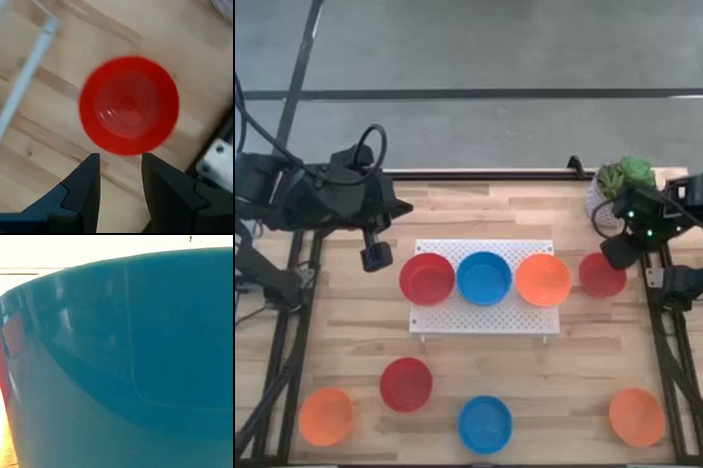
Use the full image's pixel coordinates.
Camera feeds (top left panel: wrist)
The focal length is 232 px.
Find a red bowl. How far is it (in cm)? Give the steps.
Location: (128, 105)
Endpoints: (79, 105), (178, 105)
Span in pixels = 178 - 79 = 99 px
Physical span ≈ 12.7 cm
Depth = focal length × physical span / span in pixels = 232 × 12.7 / 99 = 29.8 cm
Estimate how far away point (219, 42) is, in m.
0.29
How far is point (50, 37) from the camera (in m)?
0.31
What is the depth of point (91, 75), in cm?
30.3
